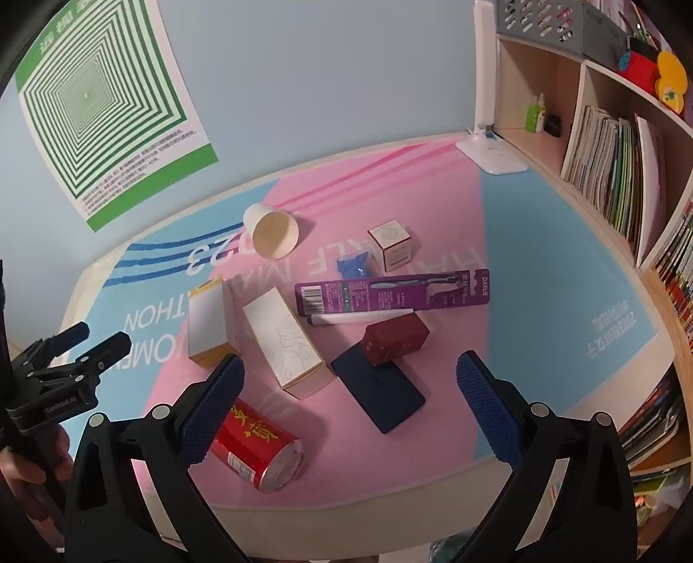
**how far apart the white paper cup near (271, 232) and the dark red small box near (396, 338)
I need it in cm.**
23.2 cm

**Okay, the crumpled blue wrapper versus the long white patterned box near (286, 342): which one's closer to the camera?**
the long white patterned box

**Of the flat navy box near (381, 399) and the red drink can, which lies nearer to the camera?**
the red drink can

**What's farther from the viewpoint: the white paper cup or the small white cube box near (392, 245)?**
the white paper cup

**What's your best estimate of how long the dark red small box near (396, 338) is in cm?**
6.4 cm

